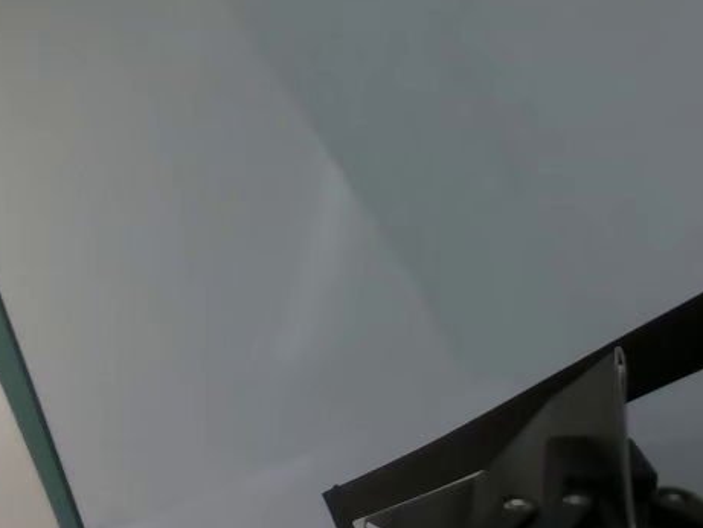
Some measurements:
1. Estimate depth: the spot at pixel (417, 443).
0.356 metres
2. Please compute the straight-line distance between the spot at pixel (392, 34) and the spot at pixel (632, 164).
0.106 metres
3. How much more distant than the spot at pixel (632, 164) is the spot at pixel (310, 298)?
0.164 metres
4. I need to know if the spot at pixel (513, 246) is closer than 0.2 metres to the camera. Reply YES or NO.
NO
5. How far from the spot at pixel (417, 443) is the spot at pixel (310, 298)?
0.085 metres
